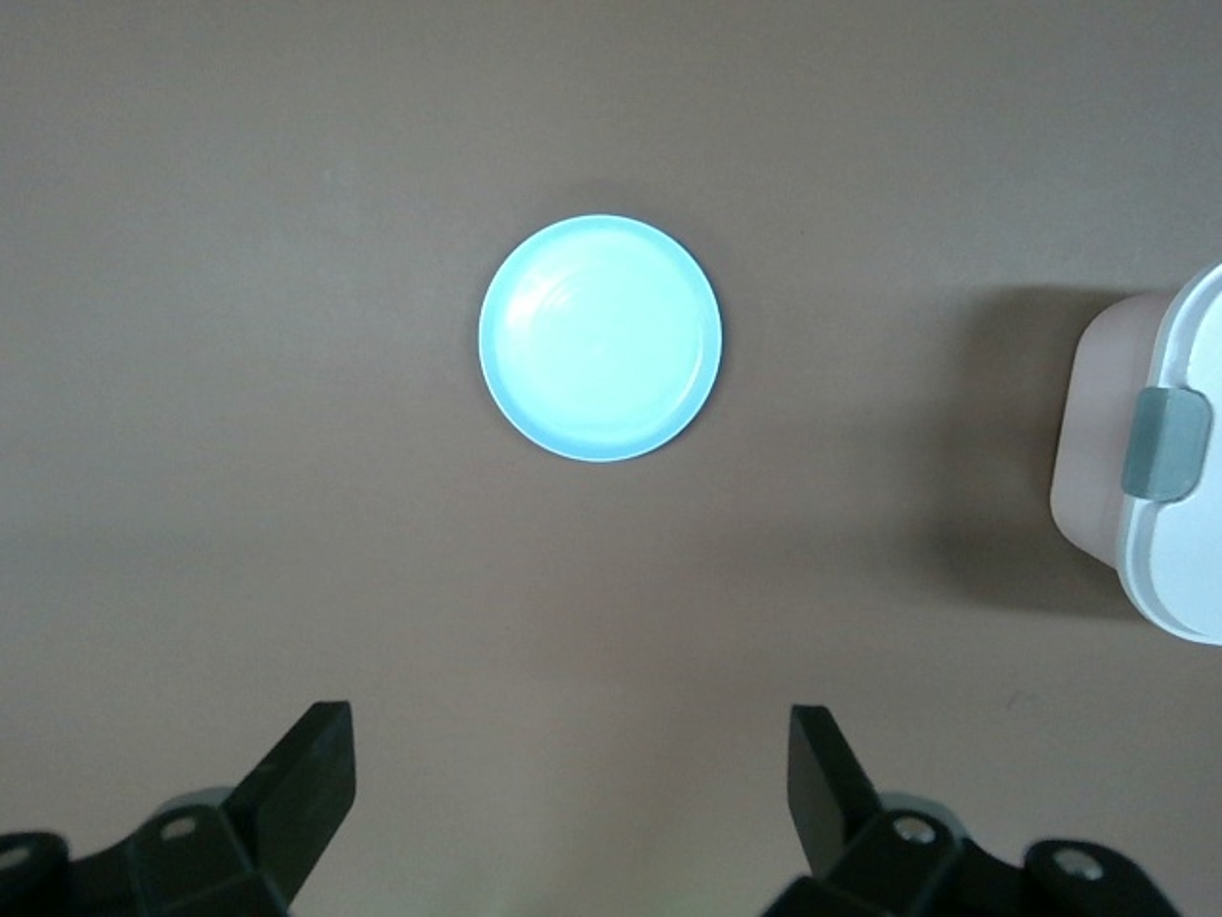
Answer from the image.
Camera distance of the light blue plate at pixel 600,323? around 57.3 centimeters
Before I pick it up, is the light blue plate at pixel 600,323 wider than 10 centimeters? yes
